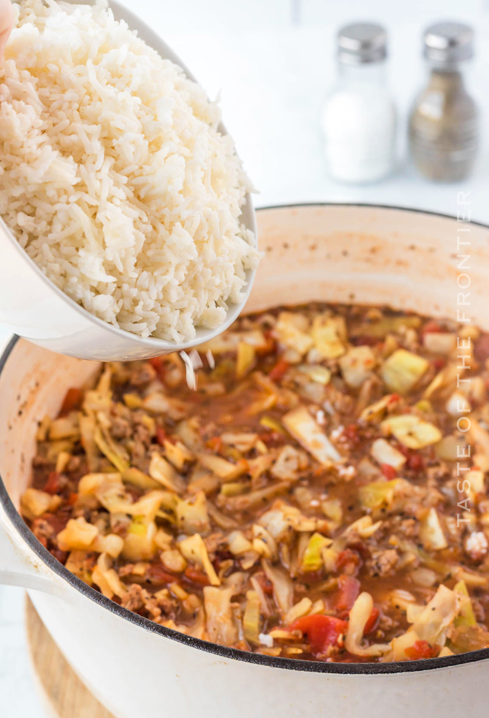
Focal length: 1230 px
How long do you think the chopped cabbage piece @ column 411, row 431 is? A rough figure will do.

30 mm

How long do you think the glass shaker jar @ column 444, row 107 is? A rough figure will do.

94 mm

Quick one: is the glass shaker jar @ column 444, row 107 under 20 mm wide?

no

